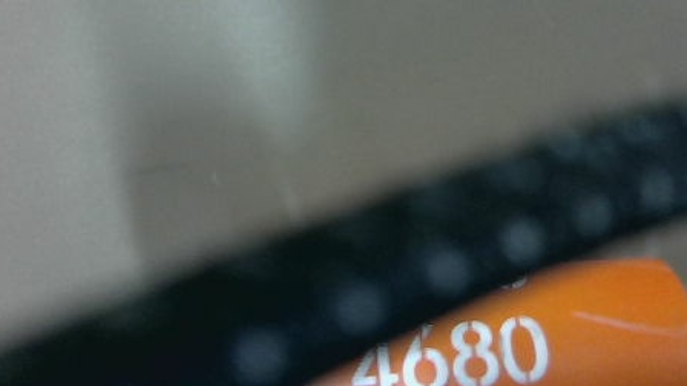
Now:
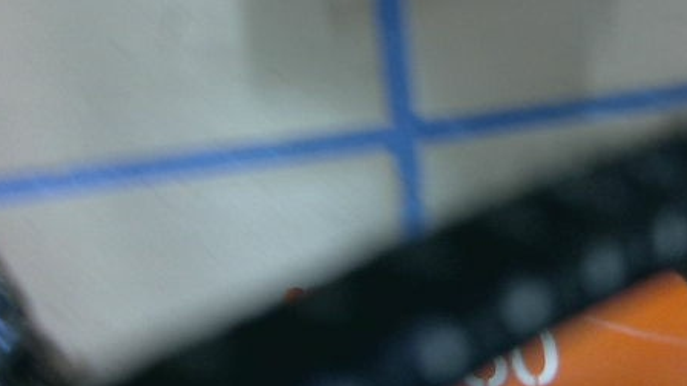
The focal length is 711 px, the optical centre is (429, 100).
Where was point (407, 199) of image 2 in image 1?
out of view
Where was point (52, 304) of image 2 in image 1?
out of view
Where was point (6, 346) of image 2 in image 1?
out of view
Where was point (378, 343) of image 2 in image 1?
moved
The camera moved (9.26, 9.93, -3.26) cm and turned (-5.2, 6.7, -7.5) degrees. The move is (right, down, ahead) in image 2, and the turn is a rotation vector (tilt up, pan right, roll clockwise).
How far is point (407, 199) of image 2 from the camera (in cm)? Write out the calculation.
In image 1: out of view, so can't triangulate
Depth ≈ 26.3 cm
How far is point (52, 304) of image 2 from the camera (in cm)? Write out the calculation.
In image 1: out of view, so can't triangulate
Depth ≈ 26.1 cm
